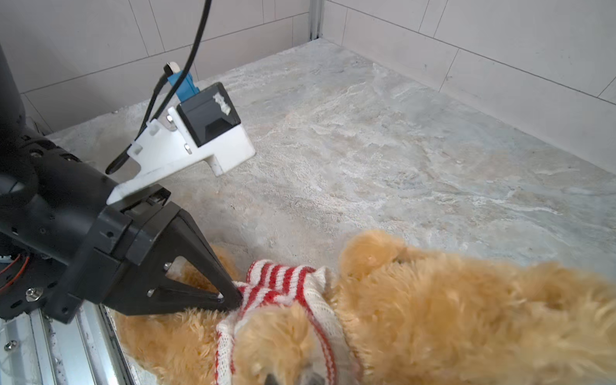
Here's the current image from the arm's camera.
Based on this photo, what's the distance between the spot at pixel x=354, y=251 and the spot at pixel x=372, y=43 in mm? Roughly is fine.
693
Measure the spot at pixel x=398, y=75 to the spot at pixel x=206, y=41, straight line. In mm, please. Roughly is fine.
462
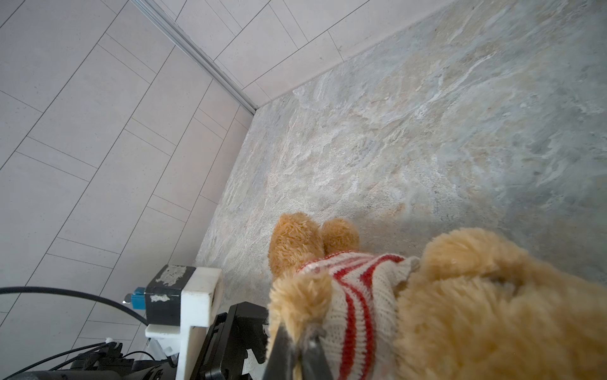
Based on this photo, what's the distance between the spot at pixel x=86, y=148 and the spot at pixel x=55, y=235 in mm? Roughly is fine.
206
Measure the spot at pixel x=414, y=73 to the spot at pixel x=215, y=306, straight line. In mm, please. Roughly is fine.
459
